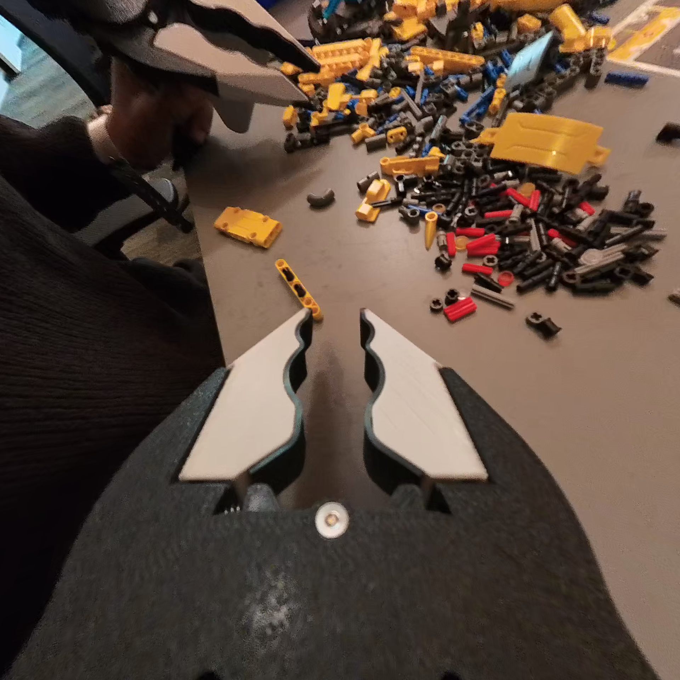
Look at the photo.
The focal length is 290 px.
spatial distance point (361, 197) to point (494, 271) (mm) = 111
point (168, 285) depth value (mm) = 301
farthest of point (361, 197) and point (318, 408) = point (361, 197)
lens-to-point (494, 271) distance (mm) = 165
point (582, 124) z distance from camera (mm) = 162
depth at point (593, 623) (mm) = 44
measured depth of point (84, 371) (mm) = 178
